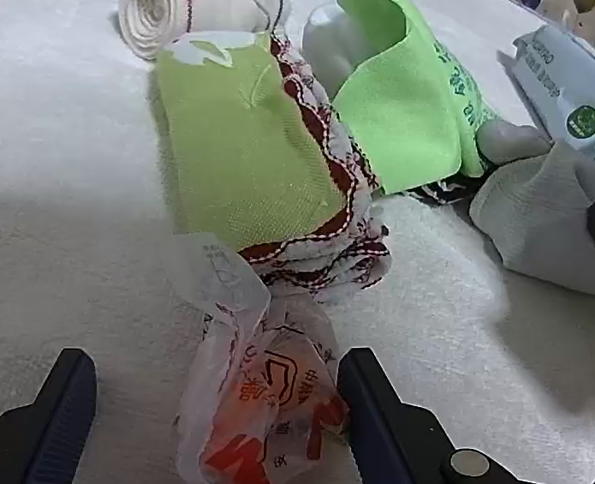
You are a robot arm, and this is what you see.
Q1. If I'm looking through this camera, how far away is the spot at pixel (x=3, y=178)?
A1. Approximately 14.4 cm.

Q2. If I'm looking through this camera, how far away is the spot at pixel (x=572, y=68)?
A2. Approximately 30.6 cm.

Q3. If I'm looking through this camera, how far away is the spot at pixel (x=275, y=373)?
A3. Approximately 10.5 cm.

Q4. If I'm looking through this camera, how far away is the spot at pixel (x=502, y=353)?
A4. Approximately 17.7 cm.

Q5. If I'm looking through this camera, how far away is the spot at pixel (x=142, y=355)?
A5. Approximately 12.7 cm.

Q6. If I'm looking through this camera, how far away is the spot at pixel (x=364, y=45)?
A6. Approximately 17.5 cm.

